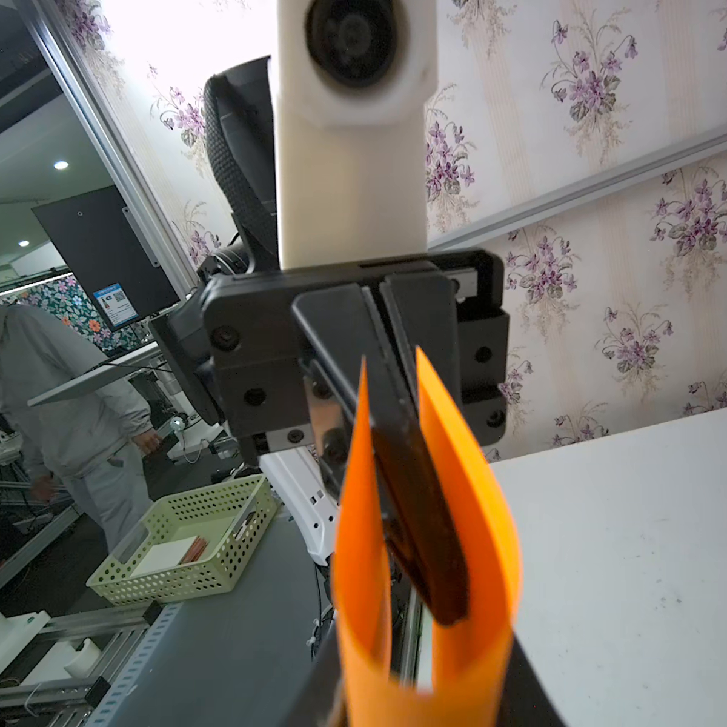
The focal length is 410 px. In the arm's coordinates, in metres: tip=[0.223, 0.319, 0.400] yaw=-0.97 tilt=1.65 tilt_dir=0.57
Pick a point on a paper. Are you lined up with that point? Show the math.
Paper: pixel (481, 567)
Going straight down, the gripper lands: below the picture
Offset right in the picture: about 0.019 m
Offset up in the picture: about -0.014 m (as if seen from straight overhead; perspective puts the point's pixel above the landing spot)
Picture right, in the arm's axes = (cos(yaw), sin(yaw)) = (cos(-0.97), sin(-0.97)) = (0.565, -0.825)
Picture up, in the arm's axes = (-sin(yaw), cos(yaw)) = (0.825, 0.565)
Move = offset right * picture right + offset up * picture up = 0.019 * (0.565, -0.825) + (-0.014) * (0.825, 0.565) = (-0.001, -0.024) m
Goal = tip + move = (0.223, 0.319) + (-0.001, -0.024) = (0.222, 0.295) m
Distance to move = sqrt((-0.001)^2 + (-0.024)^2) = 0.024 m
Lined up (within 0.02 m)? 0.024 >= 0.02, so no
